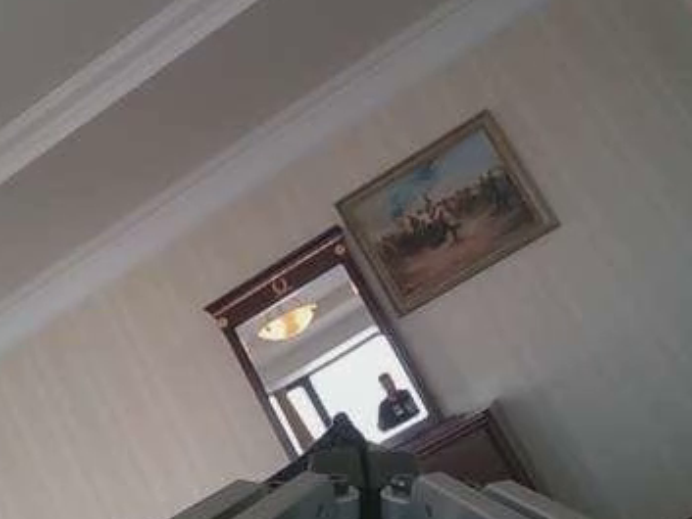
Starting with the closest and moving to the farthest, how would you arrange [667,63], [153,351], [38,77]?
[38,77] < [667,63] < [153,351]

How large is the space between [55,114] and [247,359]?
1339mm

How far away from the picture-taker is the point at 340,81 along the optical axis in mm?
3434

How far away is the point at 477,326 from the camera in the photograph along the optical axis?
128.50 inches

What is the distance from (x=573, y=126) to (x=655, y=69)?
0.392 meters

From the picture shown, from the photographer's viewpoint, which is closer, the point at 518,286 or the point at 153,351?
the point at 518,286

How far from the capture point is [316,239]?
11.233ft

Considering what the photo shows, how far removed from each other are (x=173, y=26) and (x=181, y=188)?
104.2cm

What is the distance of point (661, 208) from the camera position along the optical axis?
3.140m

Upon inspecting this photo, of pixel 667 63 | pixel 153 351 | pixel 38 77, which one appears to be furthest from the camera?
pixel 153 351

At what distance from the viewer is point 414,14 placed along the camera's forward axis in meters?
3.311

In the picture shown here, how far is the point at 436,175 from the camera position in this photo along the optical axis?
11.041ft

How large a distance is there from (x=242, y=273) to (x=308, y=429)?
0.775 meters

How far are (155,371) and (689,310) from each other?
91.60 inches

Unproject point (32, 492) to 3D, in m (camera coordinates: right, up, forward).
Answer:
(-1.521, -1.133, 3.624)

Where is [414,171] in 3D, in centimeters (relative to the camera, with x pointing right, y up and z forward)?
(29.8, 38.4, 339.0)

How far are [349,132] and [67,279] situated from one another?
1.520 m

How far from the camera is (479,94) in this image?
11.031 feet

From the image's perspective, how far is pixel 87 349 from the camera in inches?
143.47

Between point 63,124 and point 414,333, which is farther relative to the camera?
point 414,333

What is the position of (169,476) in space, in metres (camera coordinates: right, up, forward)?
(-0.815, -1.008, 3.487)

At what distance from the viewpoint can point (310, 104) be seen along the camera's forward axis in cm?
346.0

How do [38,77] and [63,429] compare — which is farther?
[63,429]
